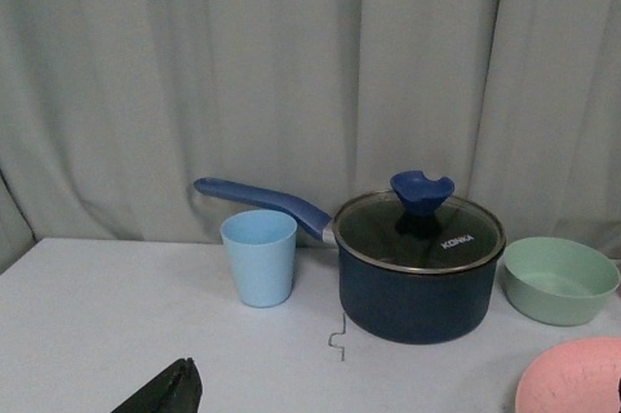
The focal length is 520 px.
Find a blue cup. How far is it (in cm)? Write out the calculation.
Pixel: (253, 274)
Endpoints: (258, 209), (258, 306)
Size in pixels = 306 - 209 = 97 px
Actual size ~ 10.3 cm
Depth = focal length * actual size / size in pixels = 520 * 10.3 / 97 = 55.2 cm
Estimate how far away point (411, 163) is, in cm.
56.4
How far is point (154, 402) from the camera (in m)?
0.084
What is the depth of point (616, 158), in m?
0.564
